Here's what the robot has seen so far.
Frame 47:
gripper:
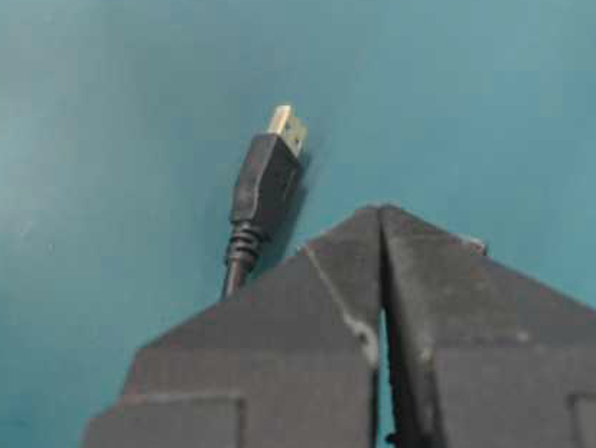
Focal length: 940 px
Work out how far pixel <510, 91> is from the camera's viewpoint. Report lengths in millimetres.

295 millimetres.

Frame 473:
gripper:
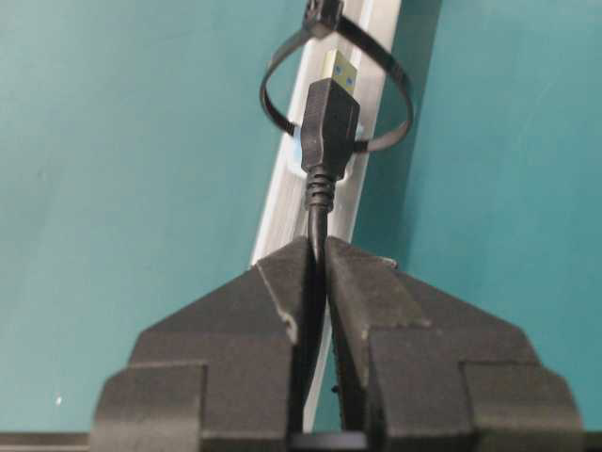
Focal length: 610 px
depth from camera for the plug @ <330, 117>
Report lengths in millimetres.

164 millimetres.

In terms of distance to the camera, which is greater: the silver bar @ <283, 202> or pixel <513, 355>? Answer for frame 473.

The silver bar @ <283, 202>.

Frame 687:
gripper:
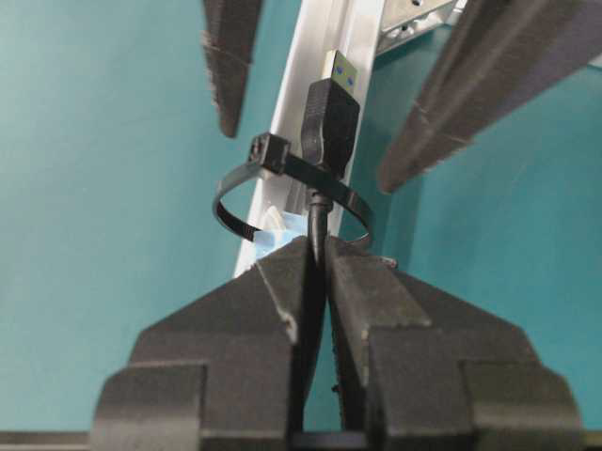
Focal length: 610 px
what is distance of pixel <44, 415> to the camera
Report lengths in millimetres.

191 millimetres.

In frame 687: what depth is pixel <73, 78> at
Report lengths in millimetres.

225 millimetres.

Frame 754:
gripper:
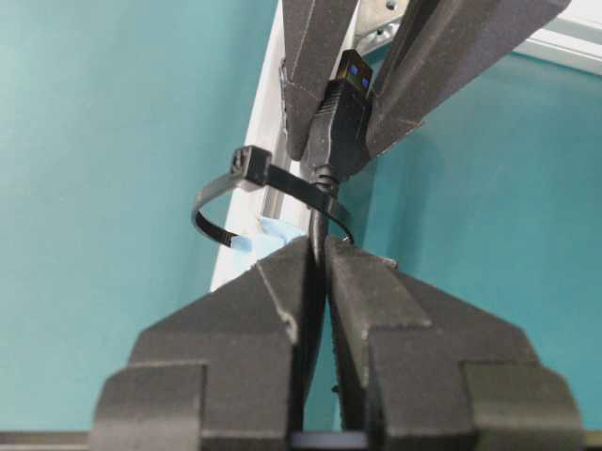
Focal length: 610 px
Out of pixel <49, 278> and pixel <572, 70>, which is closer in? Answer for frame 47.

Pixel <49, 278>.

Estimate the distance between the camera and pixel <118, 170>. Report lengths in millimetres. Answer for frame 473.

215 millimetres.

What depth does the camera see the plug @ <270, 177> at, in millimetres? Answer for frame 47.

244 millimetres.

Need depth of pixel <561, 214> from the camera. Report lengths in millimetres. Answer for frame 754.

238 millimetres.

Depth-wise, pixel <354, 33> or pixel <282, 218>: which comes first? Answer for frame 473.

Pixel <354, 33>.

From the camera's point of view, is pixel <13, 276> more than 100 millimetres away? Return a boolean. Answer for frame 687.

True

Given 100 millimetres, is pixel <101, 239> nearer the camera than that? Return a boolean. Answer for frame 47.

False

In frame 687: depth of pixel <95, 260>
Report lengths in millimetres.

207 millimetres.

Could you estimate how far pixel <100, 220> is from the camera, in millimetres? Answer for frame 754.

213 millimetres.

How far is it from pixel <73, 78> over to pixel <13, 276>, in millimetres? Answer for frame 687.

76 millimetres.

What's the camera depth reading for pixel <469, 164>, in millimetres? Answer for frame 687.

236 millimetres.

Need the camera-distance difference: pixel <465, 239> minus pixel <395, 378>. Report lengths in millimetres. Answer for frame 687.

151 millimetres.

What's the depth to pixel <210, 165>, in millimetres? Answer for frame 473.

220 millimetres.

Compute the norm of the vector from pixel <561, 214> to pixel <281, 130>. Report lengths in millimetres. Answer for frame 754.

115 millimetres.

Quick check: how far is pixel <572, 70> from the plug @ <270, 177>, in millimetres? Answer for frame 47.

121 millimetres.

